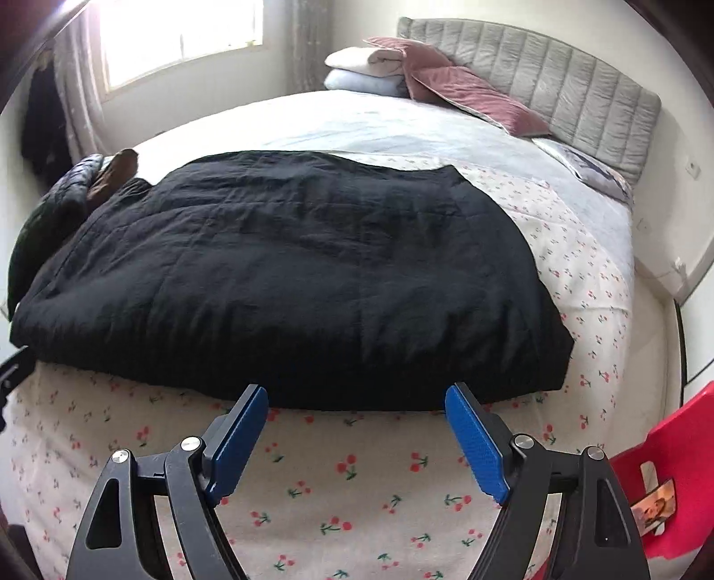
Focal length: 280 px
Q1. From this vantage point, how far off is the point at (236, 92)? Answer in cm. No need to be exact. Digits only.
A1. 151

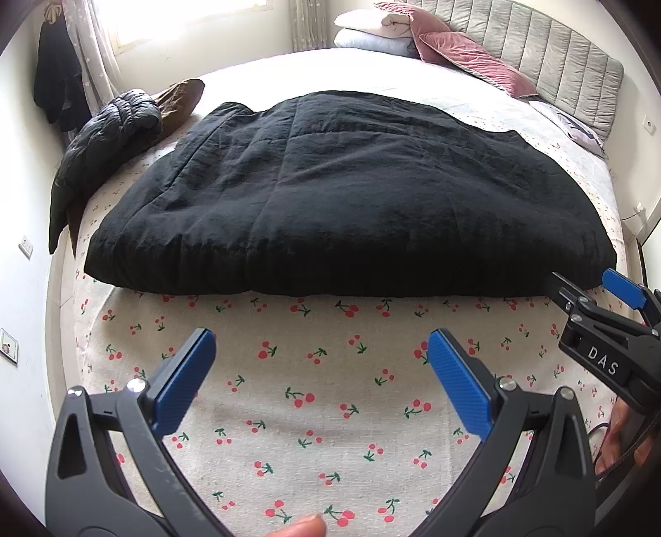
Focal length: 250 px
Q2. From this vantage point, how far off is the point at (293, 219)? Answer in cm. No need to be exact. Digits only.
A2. 17

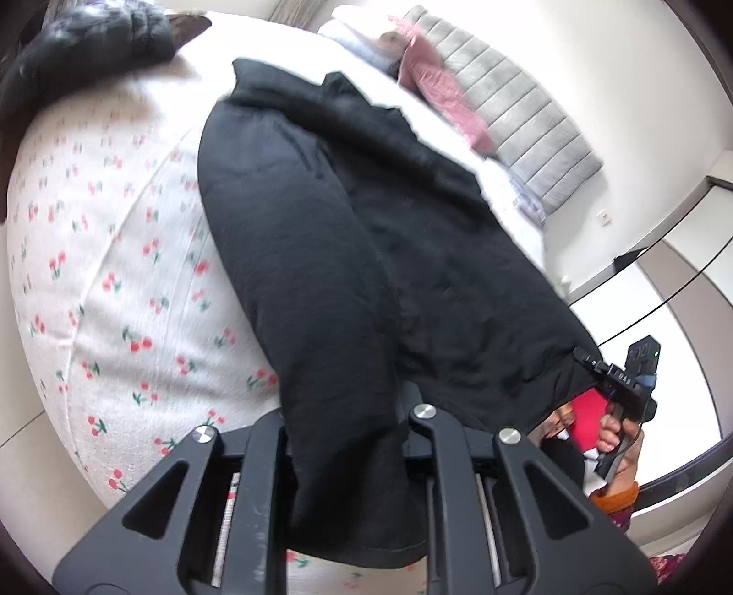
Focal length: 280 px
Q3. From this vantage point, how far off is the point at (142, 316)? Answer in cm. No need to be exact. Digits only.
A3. 13

